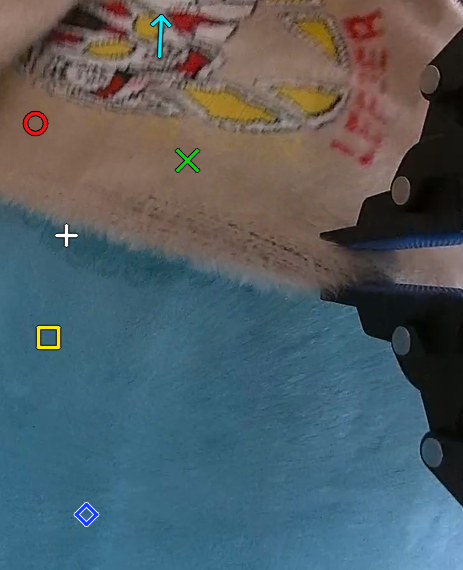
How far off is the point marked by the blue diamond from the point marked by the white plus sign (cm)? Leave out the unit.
13.3

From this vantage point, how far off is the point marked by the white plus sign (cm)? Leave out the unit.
16.5

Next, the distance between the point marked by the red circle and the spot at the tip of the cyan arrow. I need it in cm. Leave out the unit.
10.1

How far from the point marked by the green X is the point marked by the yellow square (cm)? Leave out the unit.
10.5

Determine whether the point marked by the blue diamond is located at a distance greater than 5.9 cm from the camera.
yes

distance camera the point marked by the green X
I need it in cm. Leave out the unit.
16.3

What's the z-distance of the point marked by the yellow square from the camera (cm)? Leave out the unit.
15.1

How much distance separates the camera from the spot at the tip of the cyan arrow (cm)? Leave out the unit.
17.4

